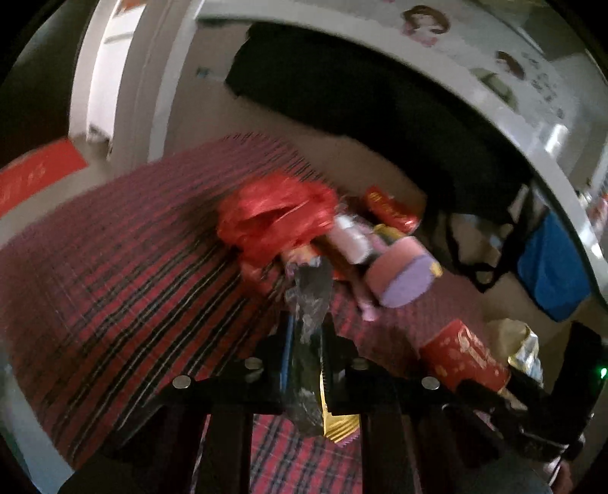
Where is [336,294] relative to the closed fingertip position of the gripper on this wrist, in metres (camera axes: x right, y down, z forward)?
(0.033, 0.002, 0.098)

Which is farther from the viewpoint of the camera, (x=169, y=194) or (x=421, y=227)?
(x=421, y=227)

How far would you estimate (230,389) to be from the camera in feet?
0.213

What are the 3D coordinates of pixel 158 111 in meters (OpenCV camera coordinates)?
(-0.413, -0.411, 0.472)

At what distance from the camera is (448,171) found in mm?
324

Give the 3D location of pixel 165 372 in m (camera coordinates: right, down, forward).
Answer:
(-0.089, 0.074, 0.118)

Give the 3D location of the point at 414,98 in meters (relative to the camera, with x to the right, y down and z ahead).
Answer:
(0.190, -0.273, 0.301)

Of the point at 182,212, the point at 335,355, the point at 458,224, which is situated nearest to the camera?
the point at 335,355

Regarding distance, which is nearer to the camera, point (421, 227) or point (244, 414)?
point (244, 414)

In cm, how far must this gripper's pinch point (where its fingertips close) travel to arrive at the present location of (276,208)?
8.0

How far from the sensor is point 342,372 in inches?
2.96

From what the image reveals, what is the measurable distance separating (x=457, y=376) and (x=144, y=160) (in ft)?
2.729

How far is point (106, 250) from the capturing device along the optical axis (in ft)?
0.498

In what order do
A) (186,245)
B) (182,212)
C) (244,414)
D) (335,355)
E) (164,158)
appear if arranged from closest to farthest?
(244,414) < (335,355) < (186,245) < (182,212) < (164,158)

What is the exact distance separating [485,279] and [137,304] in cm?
58.6

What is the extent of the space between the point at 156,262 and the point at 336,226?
0.173 m

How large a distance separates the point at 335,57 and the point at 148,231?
1.363 feet

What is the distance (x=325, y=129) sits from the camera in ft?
1.337

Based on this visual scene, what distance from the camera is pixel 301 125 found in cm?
42.6

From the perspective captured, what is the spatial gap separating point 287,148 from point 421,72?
0.305 metres

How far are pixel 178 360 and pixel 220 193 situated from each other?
210 millimetres

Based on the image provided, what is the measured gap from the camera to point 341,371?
75mm

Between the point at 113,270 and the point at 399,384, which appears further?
the point at 113,270

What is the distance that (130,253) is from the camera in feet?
0.534

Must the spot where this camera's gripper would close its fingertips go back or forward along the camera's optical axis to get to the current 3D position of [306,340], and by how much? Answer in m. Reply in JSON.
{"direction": "back", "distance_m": 0.028}

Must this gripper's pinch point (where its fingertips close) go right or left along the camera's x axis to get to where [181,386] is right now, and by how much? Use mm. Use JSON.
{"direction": "left", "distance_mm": 41}

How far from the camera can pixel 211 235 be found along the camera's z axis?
0.726 feet
